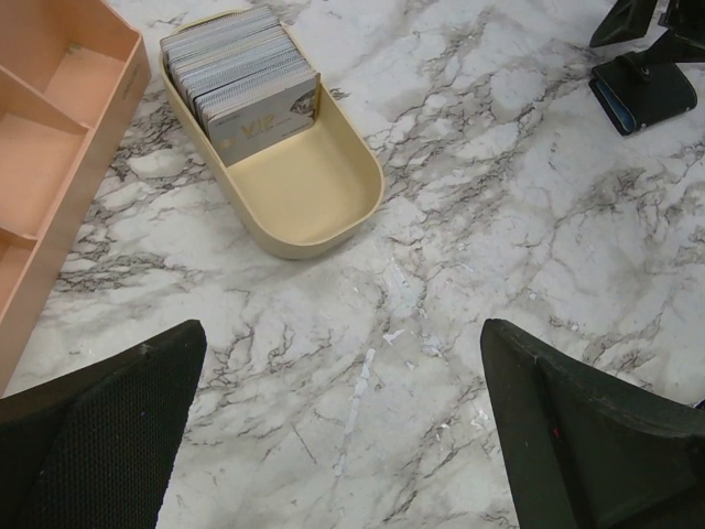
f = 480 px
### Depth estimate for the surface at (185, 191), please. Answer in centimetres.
About 36 cm

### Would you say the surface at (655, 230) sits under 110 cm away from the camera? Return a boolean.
True

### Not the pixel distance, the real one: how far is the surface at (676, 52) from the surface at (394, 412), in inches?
About 17 in

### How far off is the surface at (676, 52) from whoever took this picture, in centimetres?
About 45 cm

